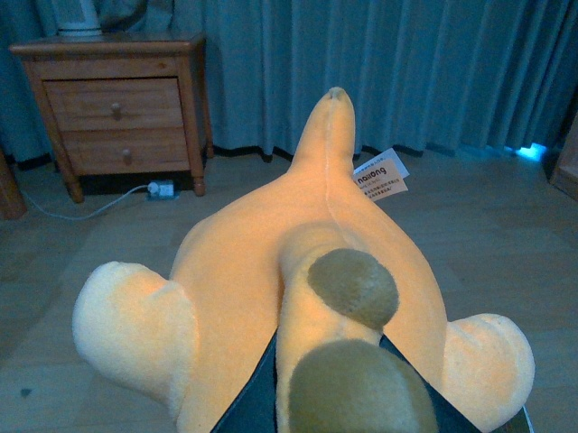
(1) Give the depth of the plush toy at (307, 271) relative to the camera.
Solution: Looks like 7.9 cm.
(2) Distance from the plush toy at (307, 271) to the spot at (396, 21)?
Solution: approx 147.5 cm
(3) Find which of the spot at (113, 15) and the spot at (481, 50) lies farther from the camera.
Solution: The more distant is the spot at (481, 50).
